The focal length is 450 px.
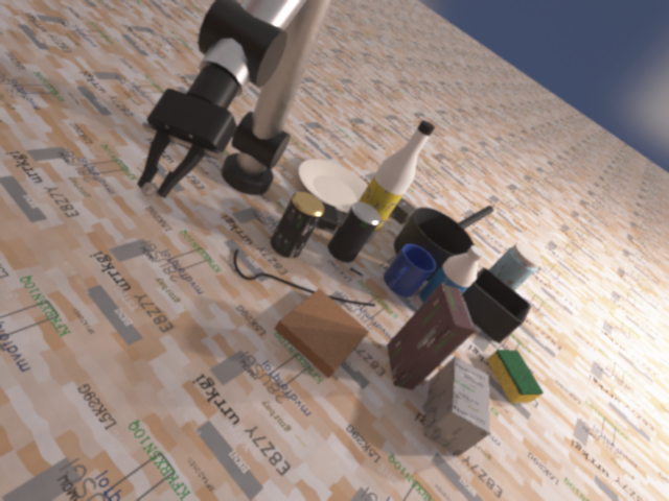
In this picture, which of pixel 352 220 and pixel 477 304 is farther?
pixel 477 304

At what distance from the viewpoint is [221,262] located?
79.3cm

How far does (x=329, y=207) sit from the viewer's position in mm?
1035

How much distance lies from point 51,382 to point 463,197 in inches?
51.05

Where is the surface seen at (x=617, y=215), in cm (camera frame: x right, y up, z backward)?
(143.3, 17.7, -227.2)

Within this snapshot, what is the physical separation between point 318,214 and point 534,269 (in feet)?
1.904

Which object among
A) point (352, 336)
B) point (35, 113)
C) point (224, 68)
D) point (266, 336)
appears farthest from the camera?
point (35, 113)

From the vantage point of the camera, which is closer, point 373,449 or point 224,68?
point 224,68

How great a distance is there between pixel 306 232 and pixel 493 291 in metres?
0.505

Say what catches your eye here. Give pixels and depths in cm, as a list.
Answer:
- jar (516, 265): 106.9 cm
- bottle (454, 273): 88.9 cm
- can (297, 224): 82.5 cm

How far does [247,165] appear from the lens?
0.950 m

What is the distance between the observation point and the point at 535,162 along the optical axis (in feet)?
7.539

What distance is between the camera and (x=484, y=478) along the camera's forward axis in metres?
0.715

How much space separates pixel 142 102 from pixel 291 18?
0.558m

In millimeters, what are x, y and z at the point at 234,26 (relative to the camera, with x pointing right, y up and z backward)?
(-133, 298, -597)

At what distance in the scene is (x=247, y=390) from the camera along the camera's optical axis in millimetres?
637

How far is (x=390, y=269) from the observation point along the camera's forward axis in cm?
96.2

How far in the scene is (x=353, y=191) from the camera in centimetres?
119.0
